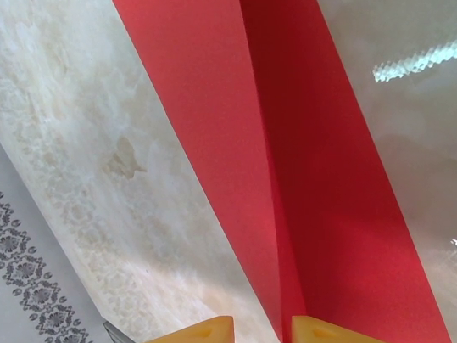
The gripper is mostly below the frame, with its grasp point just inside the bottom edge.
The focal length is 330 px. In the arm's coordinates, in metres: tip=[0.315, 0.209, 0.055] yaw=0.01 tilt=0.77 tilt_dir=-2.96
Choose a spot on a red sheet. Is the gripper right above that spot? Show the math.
Red sheet: at (247, 73)
Spot straight below the gripper: (331, 269)
Gap right in the image ≈ -0.041 m
Gap up in the image ≈ 0.057 m
Image right, in the arm's axes = (cos(yaw), sin(yaw)) = (cos(0.01), sin(0.01)) = (1.000, 0.010)
Image up, in the arm's axes = (-sin(yaw), cos(yaw)) = (-0.010, 1.000)
Move = gap right · image right + gap up · image up = -0.041 · (1.000, 0.010) + 0.057 · (-0.010, 1.000) = (-0.042, 0.057) m
Target = tip + move = (0.315, 0.209) + (-0.042, 0.057) = (0.273, 0.266) m
Distance to move = √((-0.042)² + 0.057²) = 0.071 m
Lined up (within 0.02 m)? 0.071 ≥ 0.02, so no
